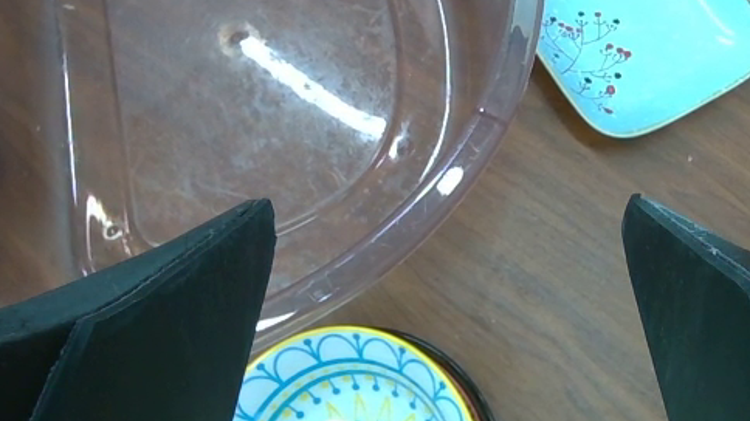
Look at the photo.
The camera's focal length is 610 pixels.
(1) Should the hand be moved left or right to match up with the blue floral plate near (x=349, y=415)?
A) left
B) right
Solution: A
